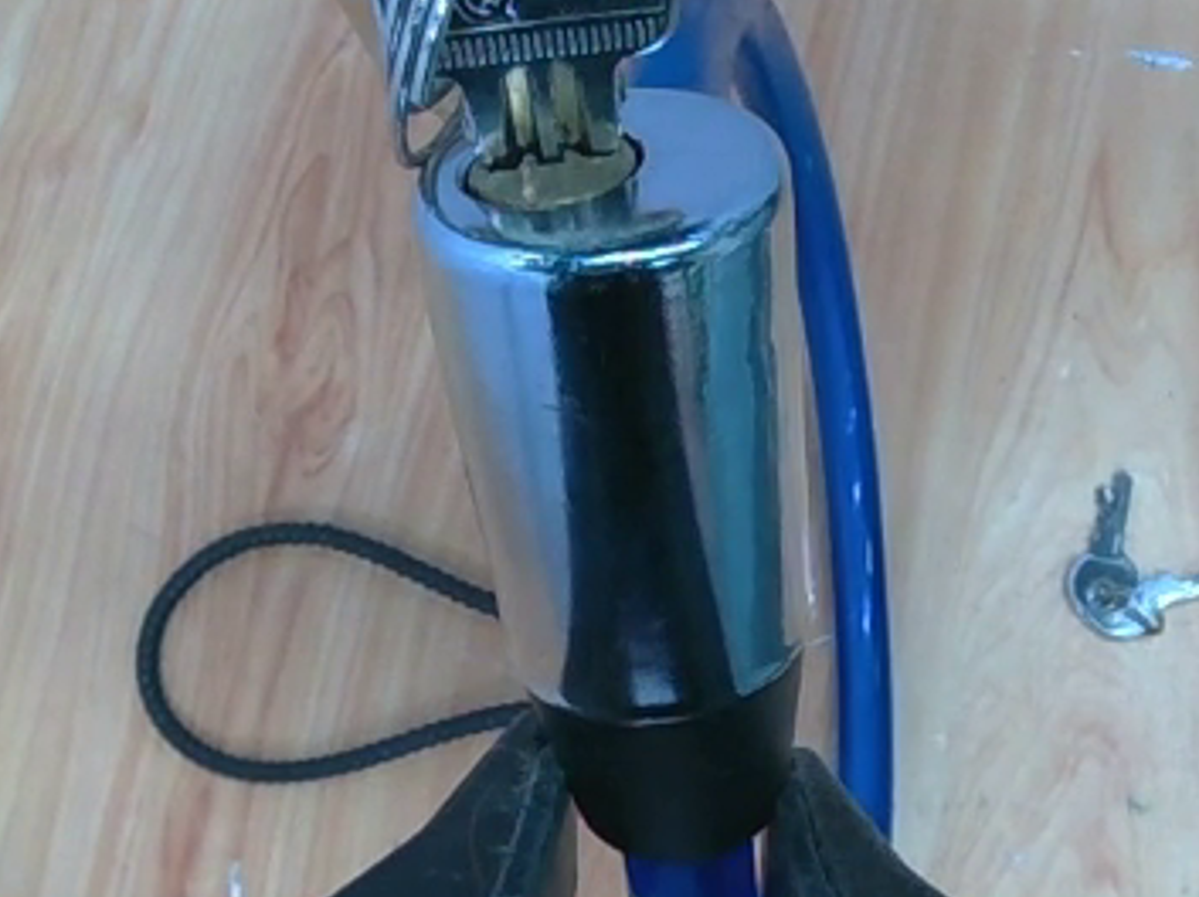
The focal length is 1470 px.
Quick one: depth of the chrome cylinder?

0.089 m.

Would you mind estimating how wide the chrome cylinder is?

0.023 m.

